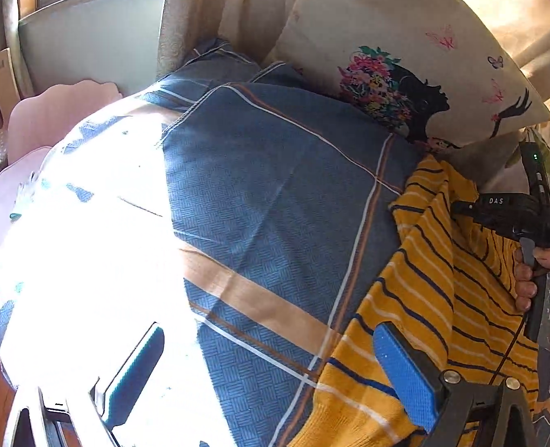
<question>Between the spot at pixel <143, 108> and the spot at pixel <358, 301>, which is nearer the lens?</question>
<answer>The spot at pixel <358, 301></answer>
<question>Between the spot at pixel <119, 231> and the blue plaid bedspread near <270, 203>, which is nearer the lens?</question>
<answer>The spot at pixel <119, 231></answer>
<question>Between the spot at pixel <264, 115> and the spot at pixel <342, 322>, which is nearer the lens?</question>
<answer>The spot at pixel <342, 322></answer>
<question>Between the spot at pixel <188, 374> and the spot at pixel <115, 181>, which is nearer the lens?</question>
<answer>The spot at pixel <188, 374></answer>
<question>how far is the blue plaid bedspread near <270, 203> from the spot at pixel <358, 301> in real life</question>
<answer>11.6 cm</answer>
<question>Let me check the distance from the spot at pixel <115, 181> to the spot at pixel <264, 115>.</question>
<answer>17.9 cm</answer>
